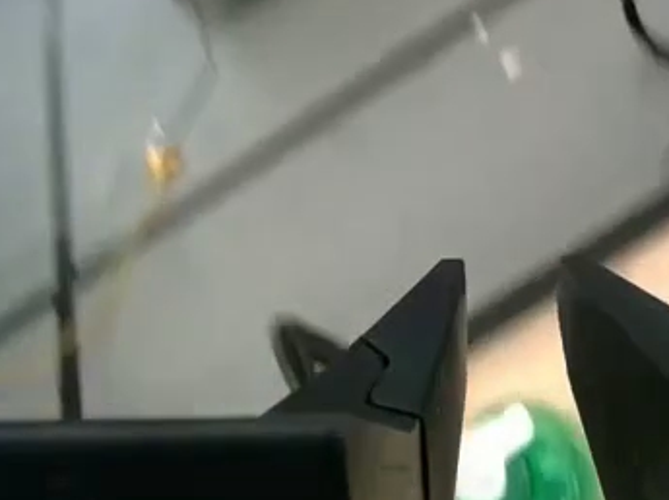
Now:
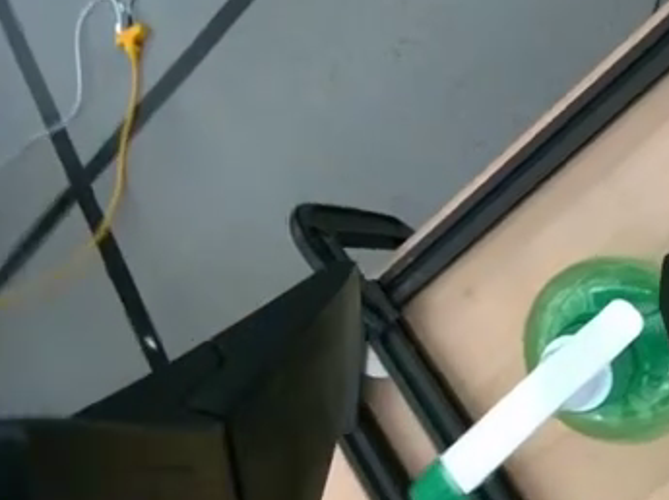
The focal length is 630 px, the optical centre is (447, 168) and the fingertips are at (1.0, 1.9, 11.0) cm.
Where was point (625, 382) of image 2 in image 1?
[523, 490]
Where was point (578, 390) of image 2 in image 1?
[476, 487]
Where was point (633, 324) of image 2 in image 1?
[525, 425]
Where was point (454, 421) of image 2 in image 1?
out of view
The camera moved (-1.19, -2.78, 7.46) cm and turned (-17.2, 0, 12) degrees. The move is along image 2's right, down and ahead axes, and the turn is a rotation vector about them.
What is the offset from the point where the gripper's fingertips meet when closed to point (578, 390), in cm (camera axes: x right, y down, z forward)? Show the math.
Same point in image 1: (476, 487)
Lens distortion: small
Without the rotation = (476, 487) rotated by (17.2, 0, -12) degrees = (514, 265)
Parallax in y = 265 - 390 = -125 px
Pixels from centre = 265 - 168 = 97 px
Depth = (focal length · move down - pixels from centre · move ahead) / parallax = (630 · (-2.78) - 97 · 7.46) / (-125) = (-1751.4 - 723.62) / (-125) = -2475.02 / (-125) = 19.8 cm
Right of the camera = (x - centre x) · depth / focal length = (578 - 447) · 19.8 / 630 = 4.1 cm
Down from the camera = (y - centre y) · depth / focal length = (390 - 168) · 19.8 / 630 = 7.0 cm
From the fingertips = (right, down, depth) - fingertips = (4.1, 7.0, 19.8) - (1.0, 1.9, 11.0) = (3.1, 5.1, 8.8) cm
Is that point where the fingertips would close? no
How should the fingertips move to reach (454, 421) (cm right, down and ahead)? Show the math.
Same point in image 1: out of view, so can't triangulate
Estimated depth ≈ 35.0 cm
Right of the camera = (x - centre x) · depth / focal length = (454 - 447) · 35.0 / 630 = 0.4 cm
Down from the camera = (y - centre y) · depth / focal length = (421 - 168) · 35.0 / 630 = 14.1 cm
From the fingertips = (right, down, depth) - fingertips = (0.4, 14.1, 35.0) - (1.0, 1.9, 11.0) = (-0.6, 12.2, 24.0) cm
Is that point where the fingertips would close? no
